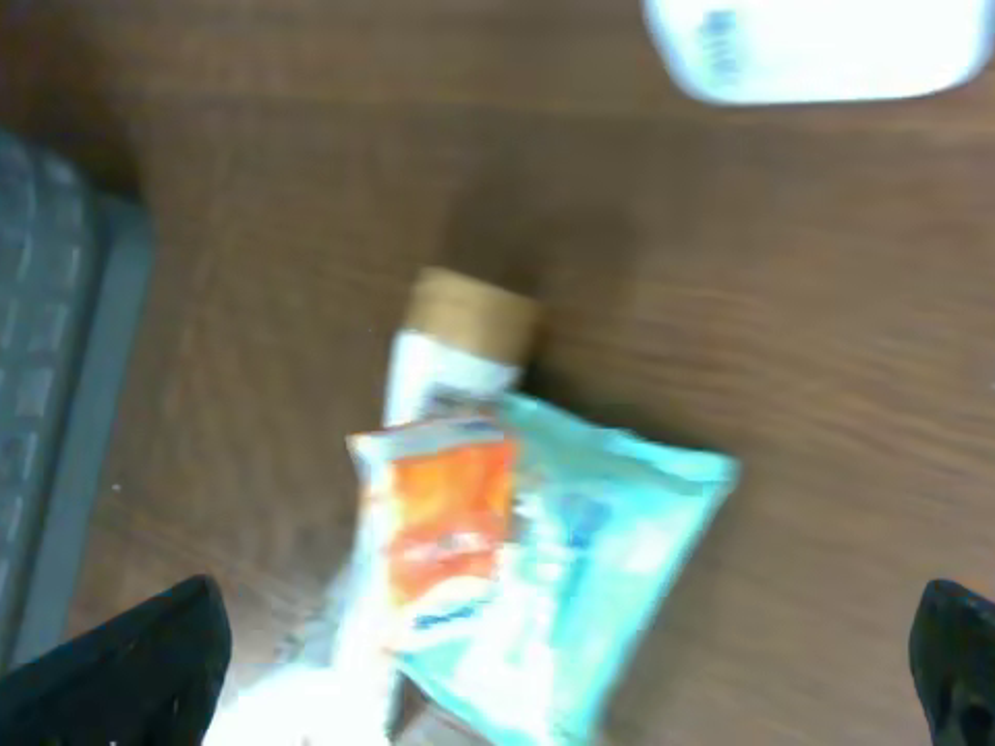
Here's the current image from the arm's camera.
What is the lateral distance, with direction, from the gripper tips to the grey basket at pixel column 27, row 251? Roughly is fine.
Compared with the fingertips, the grey basket at pixel column 27, row 251 sits off to the side by 0.28 meters left.

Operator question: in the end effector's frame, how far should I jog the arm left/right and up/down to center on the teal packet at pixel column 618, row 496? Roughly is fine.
The alignment correction needed for the teal packet at pixel column 618, row 496 in the gripper frame is 0.02 meters right and 0.06 meters down.

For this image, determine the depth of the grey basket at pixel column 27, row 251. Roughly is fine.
The camera sees the grey basket at pixel column 27, row 251 at a depth of 0.34 meters.

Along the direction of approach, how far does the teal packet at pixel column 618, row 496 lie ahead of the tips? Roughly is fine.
Depth-wise, along the approach, the teal packet at pixel column 618, row 496 lies in front of the fingers by 0.12 meters.

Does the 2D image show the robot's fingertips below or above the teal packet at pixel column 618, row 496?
In the 2D image, the robot's fingertips are below the teal packet at pixel column 618, row 496.

